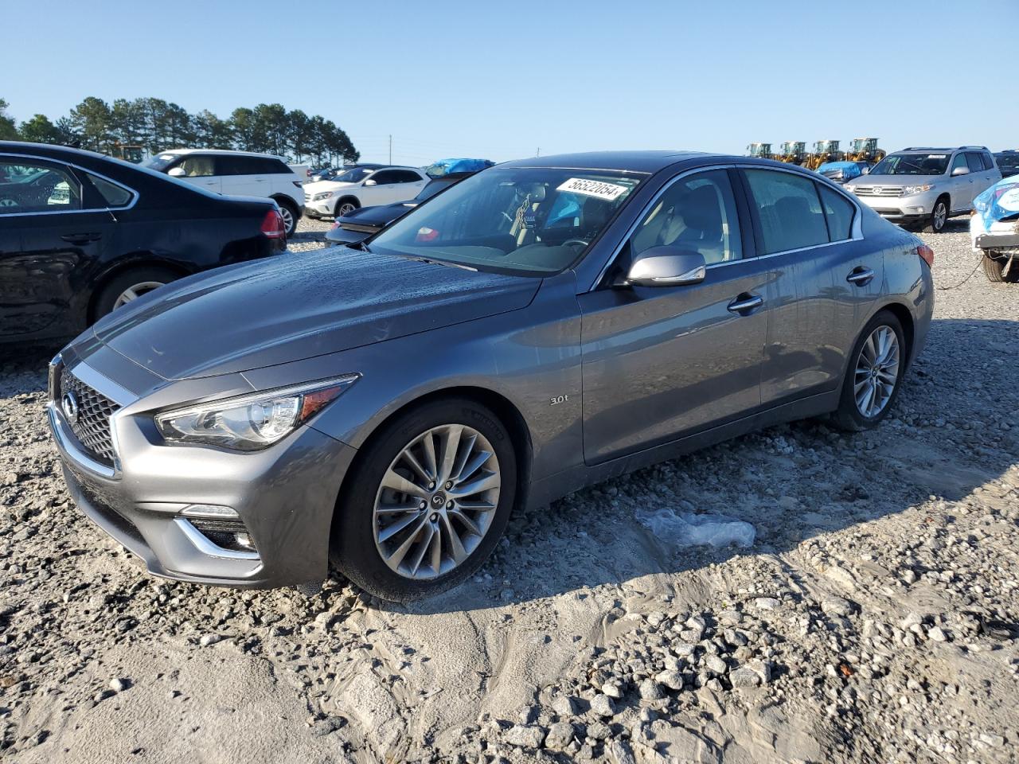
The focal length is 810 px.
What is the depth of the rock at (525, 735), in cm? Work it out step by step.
Edge pixels: (506, 735), (544, 738)
Real size ≈ 10.8 cm
Size in pixels = √((544 - 506)² + (738 - 735)²) = 38 px
Depth = focal length · real size / size in pixels = 810 · 10.8 / 38 = 230.2 cm
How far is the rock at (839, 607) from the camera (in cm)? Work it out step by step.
Edge pixels: (820, 604), (854, 609)
Real size ≈ 12.7 cm
Size in pixels = √((854 - 820)² + (609 - 604)²) = 34 px
Depth = focal length · real size / size in pixels = 810 · 12.7 / 34 = 302.6 cm
